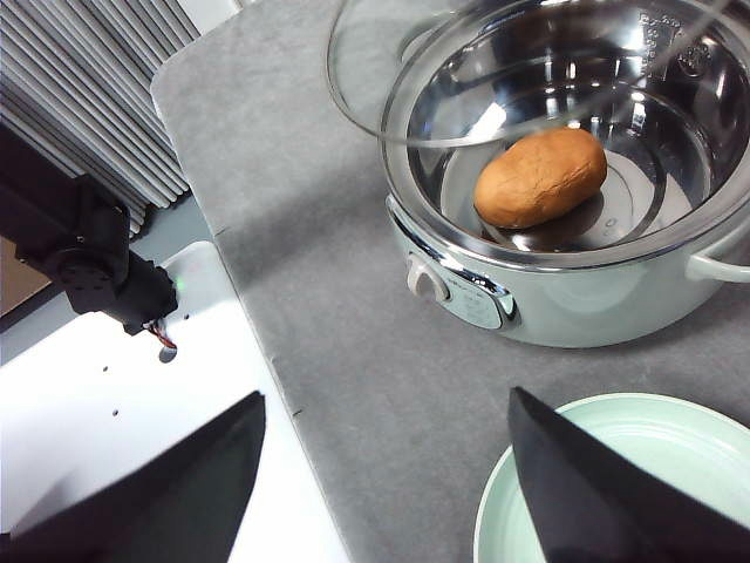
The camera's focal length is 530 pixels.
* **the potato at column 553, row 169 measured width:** 5.9 centimetres
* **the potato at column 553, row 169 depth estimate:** 34.9 centimetres
